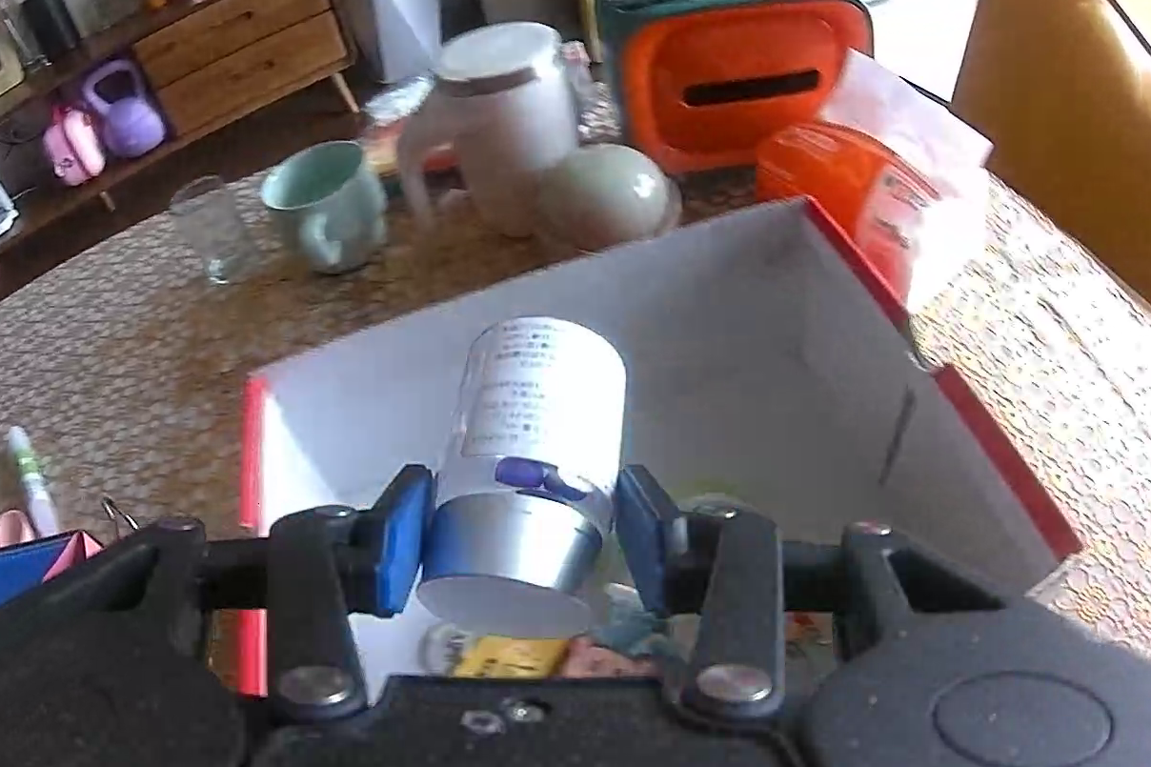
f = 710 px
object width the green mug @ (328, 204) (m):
0.083
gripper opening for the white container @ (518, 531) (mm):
32
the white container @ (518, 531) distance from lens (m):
0.115
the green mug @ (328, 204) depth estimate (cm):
47.2
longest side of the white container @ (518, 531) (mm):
64
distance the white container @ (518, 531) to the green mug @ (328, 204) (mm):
398
